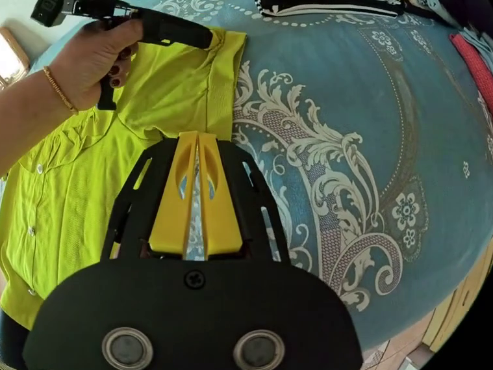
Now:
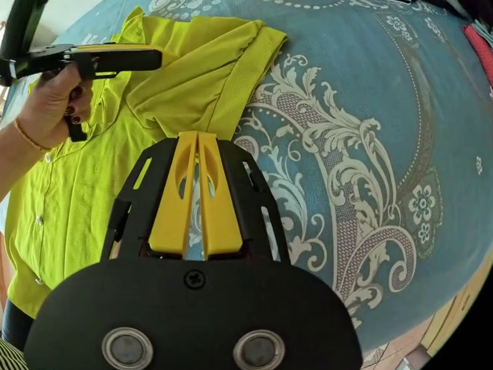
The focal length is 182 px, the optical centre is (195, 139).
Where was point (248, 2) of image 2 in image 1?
[237, 20]
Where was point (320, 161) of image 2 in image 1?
[304, 174]
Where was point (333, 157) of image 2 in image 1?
[316, 170]
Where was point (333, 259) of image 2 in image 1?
[318, 265]
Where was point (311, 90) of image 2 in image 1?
[295, 107]
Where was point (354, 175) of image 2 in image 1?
[337, 187]
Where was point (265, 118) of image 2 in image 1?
[252, 134]
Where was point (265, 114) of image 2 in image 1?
[251, 129]
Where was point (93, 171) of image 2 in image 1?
[85, 184]
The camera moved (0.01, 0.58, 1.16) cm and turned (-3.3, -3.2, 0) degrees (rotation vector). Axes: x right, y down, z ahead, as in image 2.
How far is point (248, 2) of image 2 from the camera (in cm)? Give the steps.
Same point in image 1: (237, 20)
Lens distortion: too large to triangulate
Estimated depth ≈ 28.9 cm
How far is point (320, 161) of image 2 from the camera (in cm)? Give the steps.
Same point in image 1: (304, 174)
Lens distortion: too large to triangulate
Estimated depth ≈ 16.4 cm
